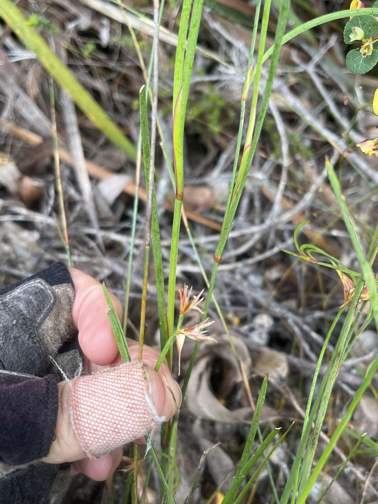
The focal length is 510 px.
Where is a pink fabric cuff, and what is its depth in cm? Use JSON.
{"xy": [112, 408], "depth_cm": 16.1}
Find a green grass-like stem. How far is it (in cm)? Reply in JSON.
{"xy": [153, 218], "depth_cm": 16.2}
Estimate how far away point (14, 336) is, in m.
0.191
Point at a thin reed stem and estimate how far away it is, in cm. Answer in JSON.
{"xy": [57, 172], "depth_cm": 24.8}
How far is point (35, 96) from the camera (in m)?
0.314
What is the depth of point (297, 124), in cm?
32.0
